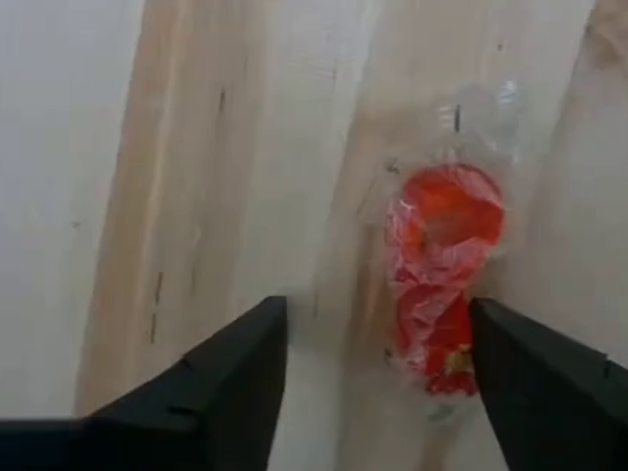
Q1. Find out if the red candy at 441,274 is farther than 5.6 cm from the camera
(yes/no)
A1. Yes

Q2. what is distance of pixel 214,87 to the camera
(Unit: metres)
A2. The camera is 0.097 m from pixel 214,87.

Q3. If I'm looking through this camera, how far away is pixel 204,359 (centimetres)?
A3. Around 7.5 cm.

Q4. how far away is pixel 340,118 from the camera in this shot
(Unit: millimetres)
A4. The camera is 98 mm from pixel 340,118.

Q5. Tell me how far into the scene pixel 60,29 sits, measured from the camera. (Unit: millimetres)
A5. Pixel 60,29 sits about 94 mm away.

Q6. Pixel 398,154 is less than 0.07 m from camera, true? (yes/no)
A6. No

